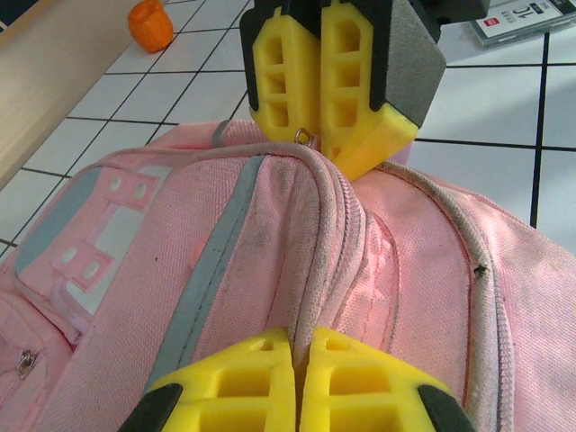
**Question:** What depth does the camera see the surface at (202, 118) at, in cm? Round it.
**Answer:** About 43 cm

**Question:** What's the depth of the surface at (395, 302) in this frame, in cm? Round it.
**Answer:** About 11 cm

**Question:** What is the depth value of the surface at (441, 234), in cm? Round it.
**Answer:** About 12 cm

